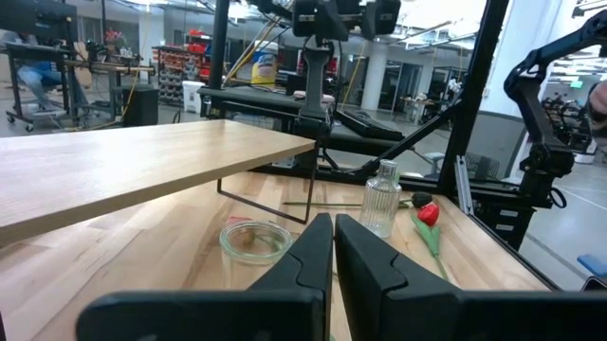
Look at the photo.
[request] For this image, determine the depth of the surface at (x=401, y=50).
[reply] I'd say 3.822 m.
[request] How far into the scene is the surface at (x=480, y=238), counting from the camera?
[reply] Depth: 0.586 m.
[request] Am I right that the surface at (x=542, y=285) is closer to the camera than the surface at (x=449, y=222), or not?
[reply] Yes
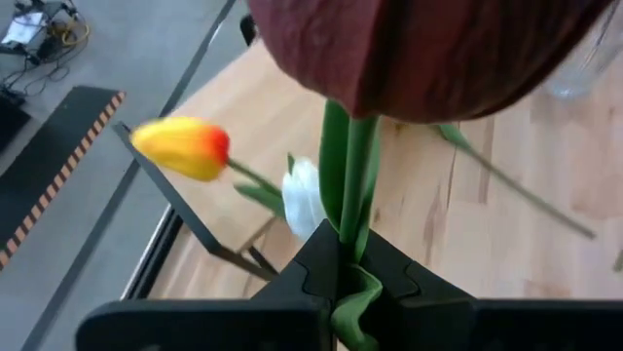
[request] For this image, determine the depth of the surface at (x=32, y=108).
[reply] I'd say 2.364 m.
[request] How far into the scene is the surface at (x=12, y=166), counting from the camera?
[reply] Depth: 2.116 m.
[request] Am I right that the surface at (x=56, y=207) is closer to the camera than the surface at (x=144, y=42), or not?
[reply] Yes
